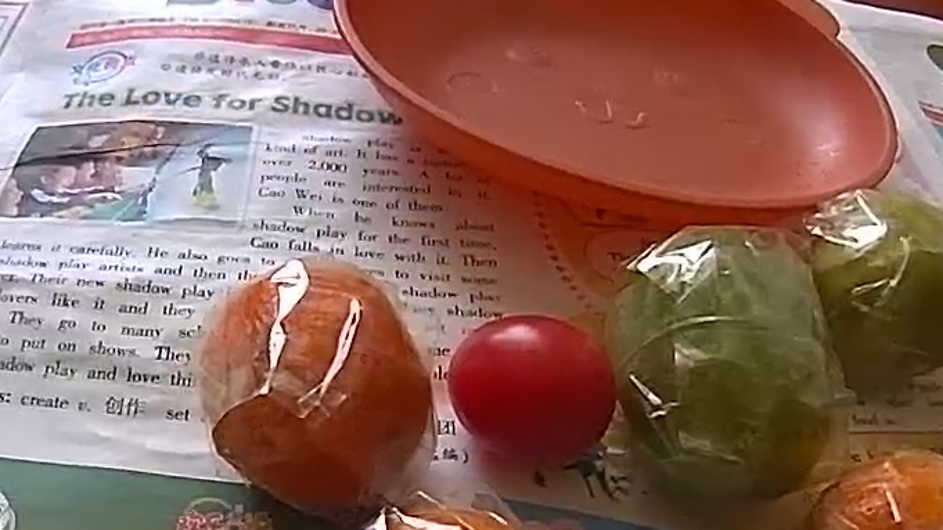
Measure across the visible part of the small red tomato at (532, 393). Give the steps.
Real span ≈ 2.6 cm
Opposite edges: (532, 316), (532, 467)
Apparent span = 467 - 316 = 151 px
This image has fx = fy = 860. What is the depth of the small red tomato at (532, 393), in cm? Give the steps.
Distance from the camera = focal length · real span / apparent span = 860 · 2.6 / 151 = 14.8 cm
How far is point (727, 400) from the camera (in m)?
0.14
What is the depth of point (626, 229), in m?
0.20
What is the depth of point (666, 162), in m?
0.22
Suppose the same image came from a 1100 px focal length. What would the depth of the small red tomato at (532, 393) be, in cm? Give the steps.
Distance from the camera = focal length · real span / apparent span = 1100 · 2.6 / 151 = 18.9 cm
